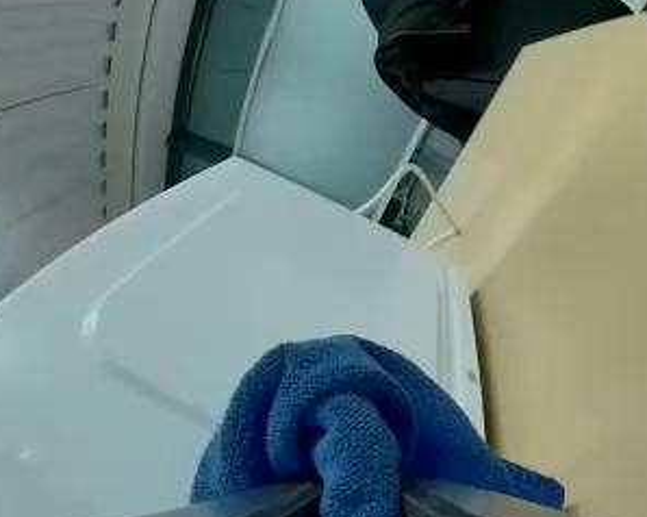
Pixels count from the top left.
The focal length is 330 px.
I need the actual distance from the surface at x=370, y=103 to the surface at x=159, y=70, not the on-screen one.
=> 155 cm
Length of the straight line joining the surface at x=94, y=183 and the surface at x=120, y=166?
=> 26 cm
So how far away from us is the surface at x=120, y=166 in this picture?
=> 252 cm
